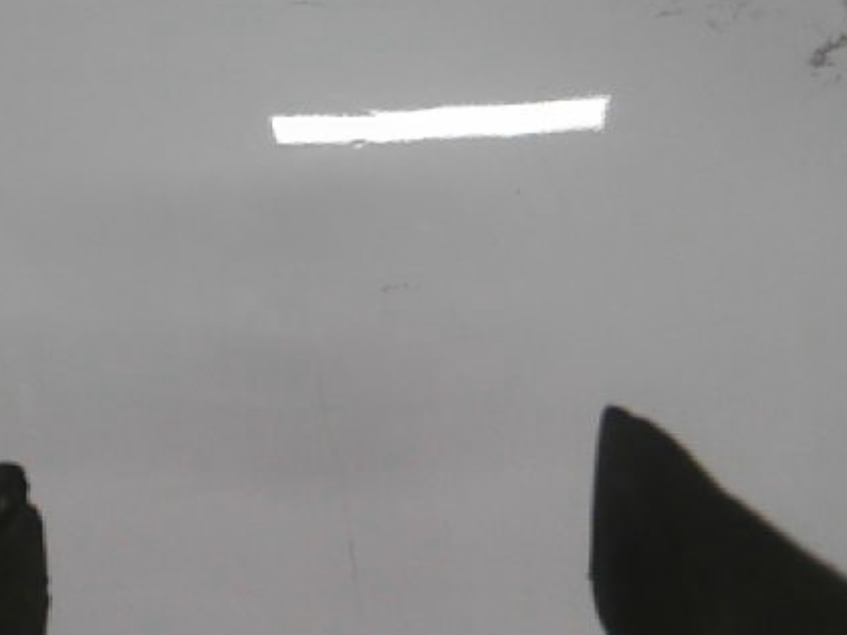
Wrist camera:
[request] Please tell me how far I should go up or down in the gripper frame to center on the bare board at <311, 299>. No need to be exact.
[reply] 0.07m down
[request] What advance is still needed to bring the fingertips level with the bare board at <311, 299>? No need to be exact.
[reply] 0.22m
